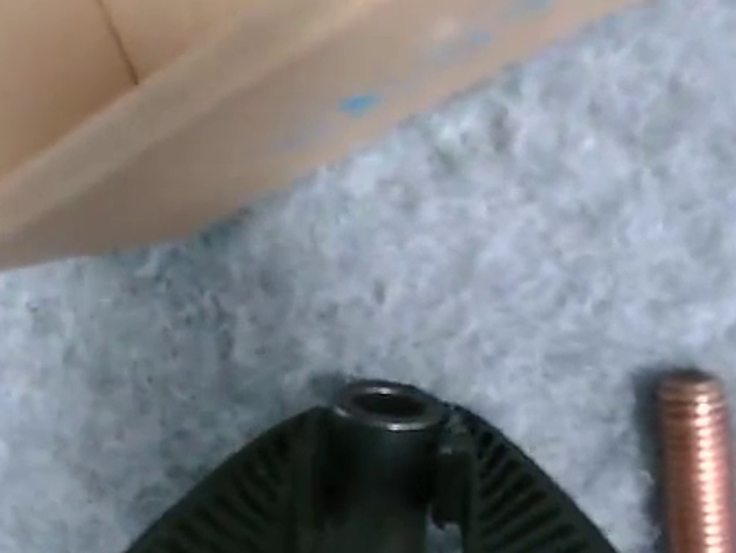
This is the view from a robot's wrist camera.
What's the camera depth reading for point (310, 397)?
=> About 15.3 centimeters
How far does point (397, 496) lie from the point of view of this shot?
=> About 11.5 centimeters
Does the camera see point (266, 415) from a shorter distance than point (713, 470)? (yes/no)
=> No
